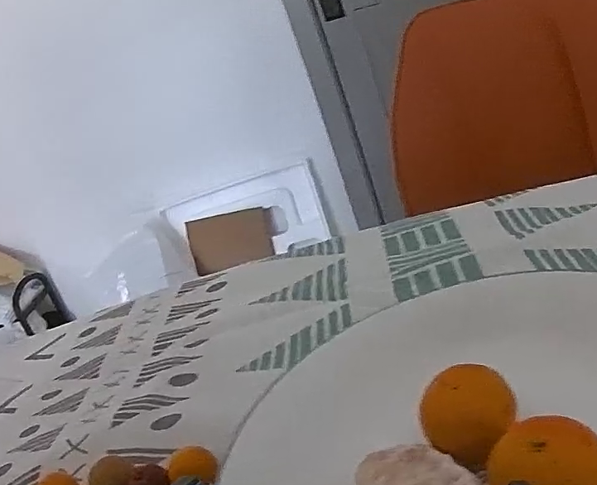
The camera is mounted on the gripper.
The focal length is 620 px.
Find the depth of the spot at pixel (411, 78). 0.667 metres
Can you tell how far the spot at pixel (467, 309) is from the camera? 0.276 metres
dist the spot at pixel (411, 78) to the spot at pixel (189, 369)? 0.436 metres
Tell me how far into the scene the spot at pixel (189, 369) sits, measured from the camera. 0.376 metres
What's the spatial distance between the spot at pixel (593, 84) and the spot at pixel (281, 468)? 0.631 metres
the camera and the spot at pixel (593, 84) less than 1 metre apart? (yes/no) Yes
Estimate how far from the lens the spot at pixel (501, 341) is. 0.263 metres
